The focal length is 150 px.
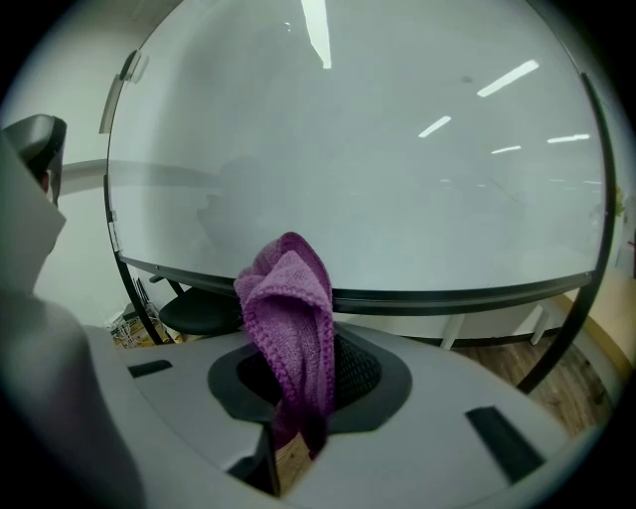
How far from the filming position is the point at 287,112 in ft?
0.847

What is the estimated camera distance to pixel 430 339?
739mm
